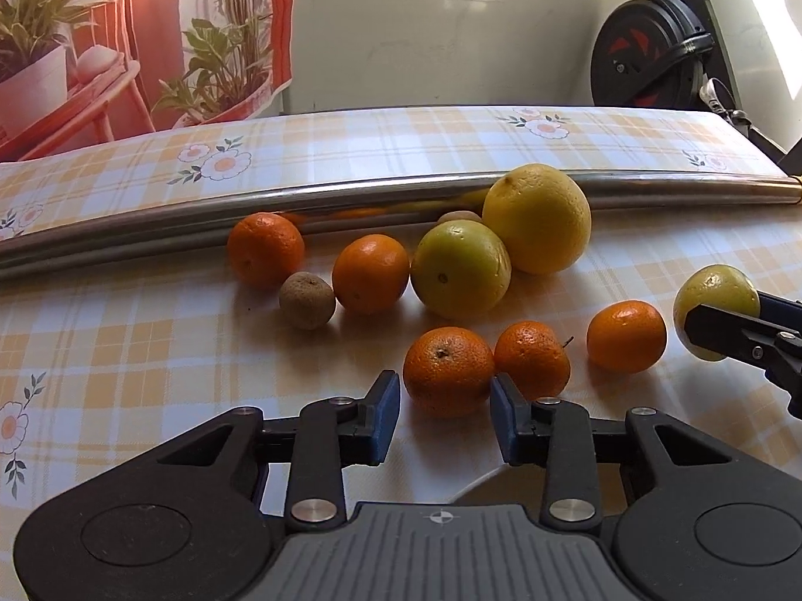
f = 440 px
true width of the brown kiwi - 26 millimetres
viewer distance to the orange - 162 millimetres
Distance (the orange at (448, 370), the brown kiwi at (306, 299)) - 71 millimetres
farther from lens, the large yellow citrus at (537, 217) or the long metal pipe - The long metal pipe
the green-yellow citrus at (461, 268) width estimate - 45 millimetres
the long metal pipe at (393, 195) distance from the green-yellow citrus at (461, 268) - 70 millimetres
